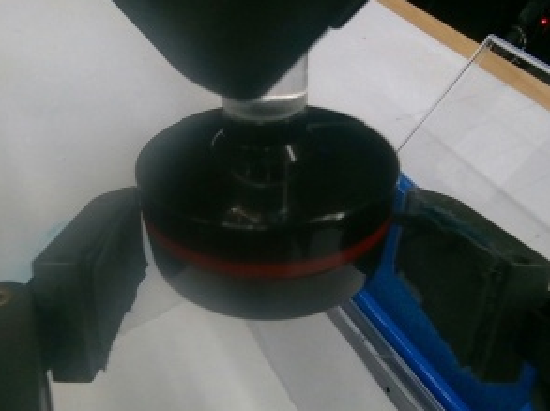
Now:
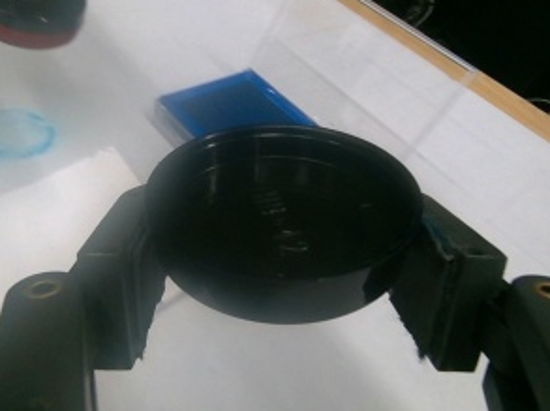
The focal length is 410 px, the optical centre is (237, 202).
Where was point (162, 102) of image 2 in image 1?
hidden
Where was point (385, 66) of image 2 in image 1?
[547, 151]
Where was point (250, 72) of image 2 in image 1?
hidden
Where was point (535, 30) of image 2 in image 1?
out of view
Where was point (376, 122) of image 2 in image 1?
out of view
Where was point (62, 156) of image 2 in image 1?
[153, 294]
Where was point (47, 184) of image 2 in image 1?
[133, 343]
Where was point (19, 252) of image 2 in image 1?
out of view
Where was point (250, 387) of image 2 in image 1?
out of view
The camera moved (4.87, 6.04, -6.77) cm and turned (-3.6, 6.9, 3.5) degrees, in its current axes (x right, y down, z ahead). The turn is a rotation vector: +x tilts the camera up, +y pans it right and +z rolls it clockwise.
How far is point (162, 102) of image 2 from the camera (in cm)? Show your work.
In image 1: hidden, so can't triangulate
Estimated depth ≈ 27.4 cm
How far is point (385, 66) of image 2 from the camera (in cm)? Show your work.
In image 1: (547, 151)
Lens distortion: small
Without the rotation = (547, 151) rotated by (3.6, -6.9, -3.5) degrees = (474, 113)
Parallax in x = 474 − 385 = 89 px
Pixels from centre = 474 − 237 = 237 px
Depth = (focal length × move right − pixels from centre × move ahead) / parallax = (410 × 4.87 − 237 × (-6.77)) / 89 = (1996.7 − (-1604.49)) / 89 = 3601.19 / 89 = 40.5 cm
